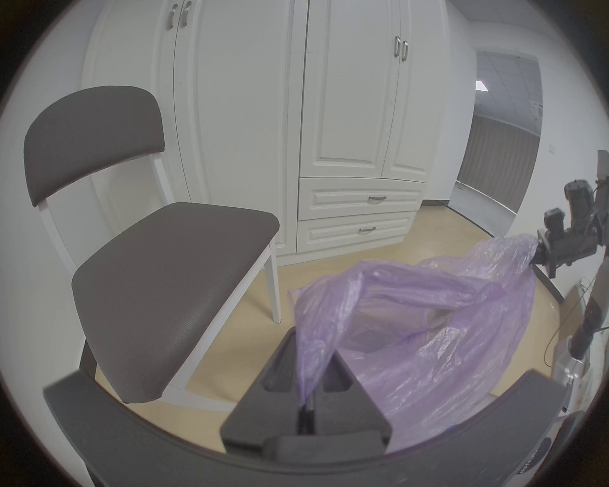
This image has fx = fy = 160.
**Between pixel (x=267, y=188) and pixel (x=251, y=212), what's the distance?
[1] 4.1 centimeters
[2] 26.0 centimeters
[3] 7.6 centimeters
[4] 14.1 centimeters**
2

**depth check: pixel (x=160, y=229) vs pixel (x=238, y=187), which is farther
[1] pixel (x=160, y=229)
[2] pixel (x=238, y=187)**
2

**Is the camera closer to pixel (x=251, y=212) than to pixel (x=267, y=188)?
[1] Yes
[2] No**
1

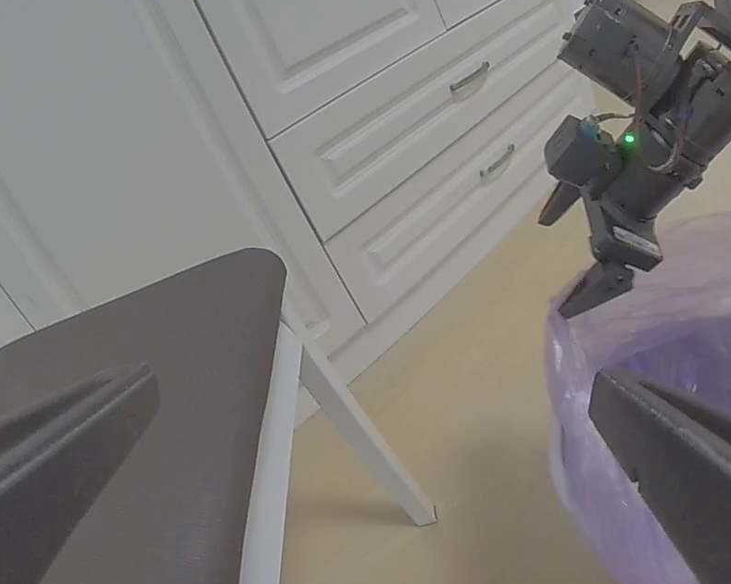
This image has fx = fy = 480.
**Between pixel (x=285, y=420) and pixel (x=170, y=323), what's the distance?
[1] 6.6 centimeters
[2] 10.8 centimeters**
2

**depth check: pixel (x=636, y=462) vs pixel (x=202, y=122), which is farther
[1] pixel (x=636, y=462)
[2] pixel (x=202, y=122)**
2

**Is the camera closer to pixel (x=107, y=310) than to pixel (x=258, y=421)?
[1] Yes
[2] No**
2

